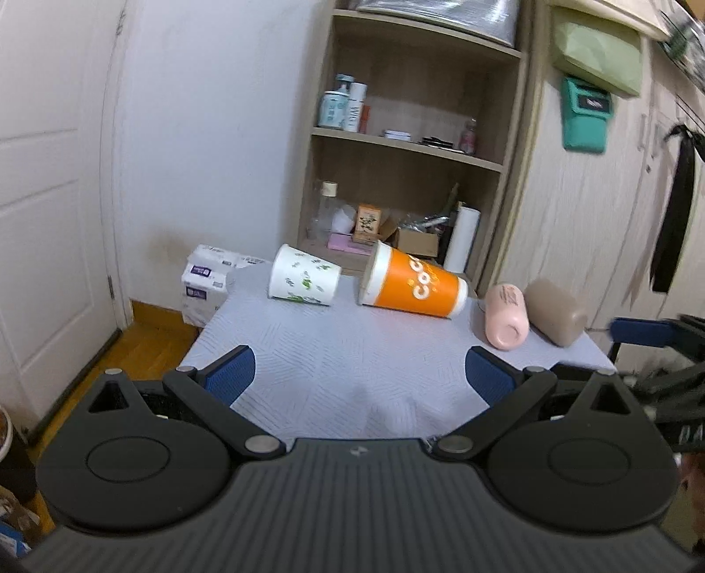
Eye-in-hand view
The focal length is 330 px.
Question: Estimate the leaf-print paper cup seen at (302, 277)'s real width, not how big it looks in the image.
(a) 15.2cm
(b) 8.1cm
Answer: (b) 8.1cm

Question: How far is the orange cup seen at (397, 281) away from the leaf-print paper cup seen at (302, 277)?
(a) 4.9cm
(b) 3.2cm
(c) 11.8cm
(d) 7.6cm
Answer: (c) 11.8cm

